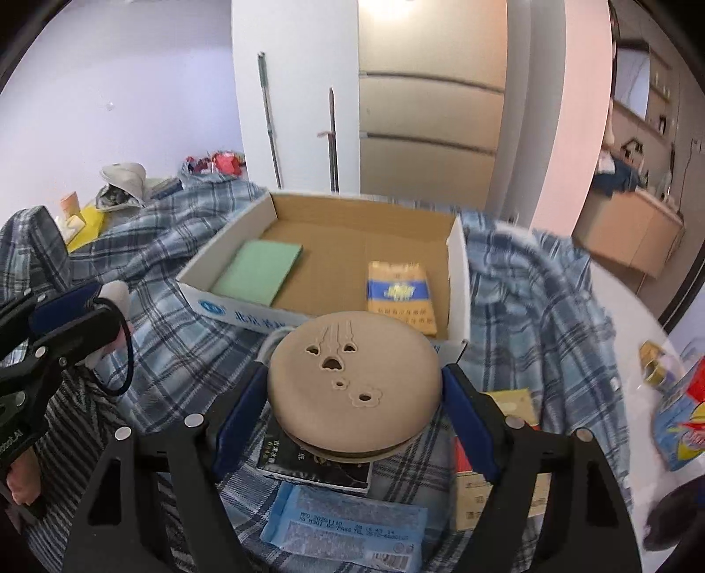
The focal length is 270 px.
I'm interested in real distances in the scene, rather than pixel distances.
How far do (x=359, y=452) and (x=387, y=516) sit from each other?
58 millimetres

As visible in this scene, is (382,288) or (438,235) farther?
(438,235)

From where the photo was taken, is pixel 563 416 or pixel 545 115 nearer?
pixel 563 416

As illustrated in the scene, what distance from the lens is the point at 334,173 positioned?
4.028ft

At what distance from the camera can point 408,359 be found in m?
0.115

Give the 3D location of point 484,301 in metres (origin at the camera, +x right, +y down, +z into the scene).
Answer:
(0.131, 0.007, 0.244)

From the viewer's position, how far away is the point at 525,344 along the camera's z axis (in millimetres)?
197

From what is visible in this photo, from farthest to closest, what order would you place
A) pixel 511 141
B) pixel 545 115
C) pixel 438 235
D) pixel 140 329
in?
1. pixel 511 141
2. pixel 545 115
3. pixel 438 235
4. pixel 140 329

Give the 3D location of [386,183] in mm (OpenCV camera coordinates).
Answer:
(141, -443, 1016)

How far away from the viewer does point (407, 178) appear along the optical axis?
3.187 feet

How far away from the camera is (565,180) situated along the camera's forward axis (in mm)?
796

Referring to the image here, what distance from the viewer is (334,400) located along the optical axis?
0.324ft

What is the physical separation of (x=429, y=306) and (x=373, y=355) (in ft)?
0.342

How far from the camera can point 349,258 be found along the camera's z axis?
0.953ft

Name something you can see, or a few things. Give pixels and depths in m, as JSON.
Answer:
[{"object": "yellow-and-blue packet", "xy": [401, 295], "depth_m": 0.219}]

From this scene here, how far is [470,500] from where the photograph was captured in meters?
0.099

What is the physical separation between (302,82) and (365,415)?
168.4cm

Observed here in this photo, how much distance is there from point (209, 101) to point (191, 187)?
122.41 inches
